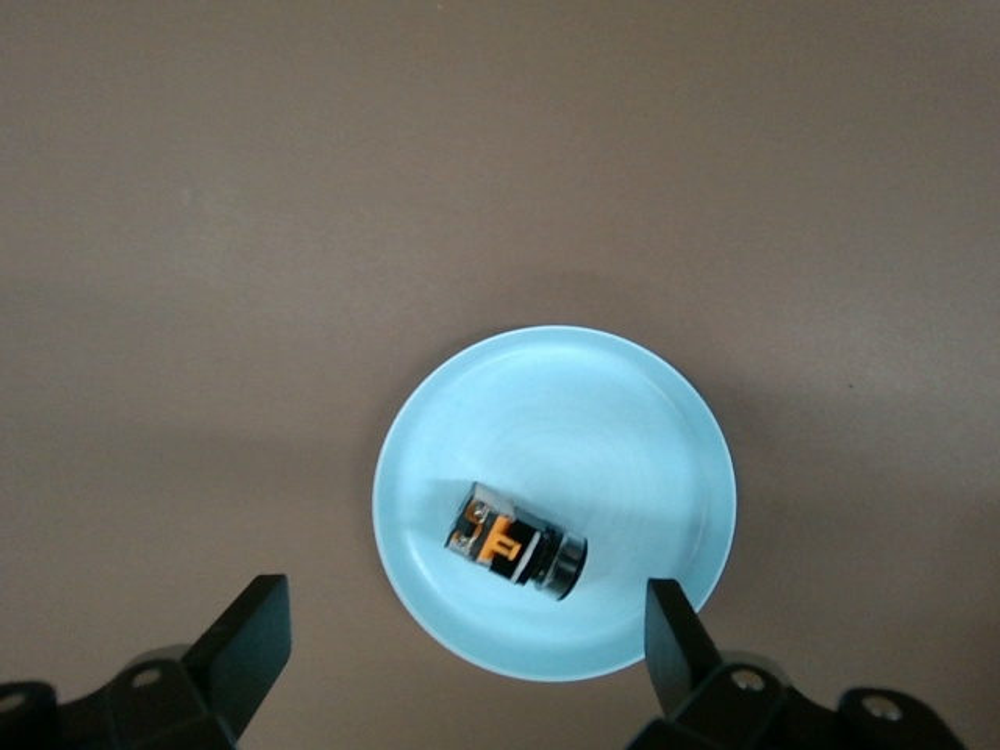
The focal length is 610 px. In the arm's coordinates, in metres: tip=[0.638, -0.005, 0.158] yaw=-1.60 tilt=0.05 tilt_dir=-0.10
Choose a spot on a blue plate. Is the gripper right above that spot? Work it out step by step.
Blue plate: pixel (625, 424)
Going straight down, the gripper lands at: (484, 496)
Gap right in the picture: about 0.076 m
Gap up in the picture: about 0.033 m
Picture right, in the arm's axes = (cos(yaw), sin(yaw)) = (cos(-1.60), sin(-1.60)) = (-0.029, -1.000)
Picture up, in the arm's axes = (-sin(yaw), cos(yaw)) = (1.000, -0.029)
Move = gap right * picture right + gap up * picture up = 0.076 * (-0.029, -1.000) + 0.033 * (1.000, -0.029) = (0.031, -0.077) m
New position = tip + move = (0.638, -0.005) + (0.031, -0.077) = (0.669, -0.082) m
Distance to move = sqrt(0.031^2 + (-0.077)^2) = 0.083 m
Lined up (within 0.02 m)? 0.083 >= 0.02, so no
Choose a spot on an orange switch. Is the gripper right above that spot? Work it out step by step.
Orange switch: pixel (511, 546)
Going straight down, the gripper lands at: (484, 496)
Gap right in the picture: about 0.014 m
Gap up in the picture: about -0.022 m
Picture right, in the arm's axes = (cos(yaw), sin(yaw)) = (cos(-1.60), sin(-1.60)) = (-0.029, -1.000)
Picture up, in the arm's axes = (-sin(yaw), cos(yaw)) = (1.000, -0.029)
Move = gap right * picture right + gap up * picture up = 0.014 * (-0.029, -1.000) + (-0.022) * (1.000, -0.029) = (-0.022, -0.013) m
New position = tip + move = (0.638, -0.005) + (-0.022, -0.013) = (0.616, -0.018) m
Distance to move = sqrt((-0.022)^2 + (-0.013)^2) = 0.026 m
Lined up (within 0.02 m)? 0.026 >= 0.02, so no
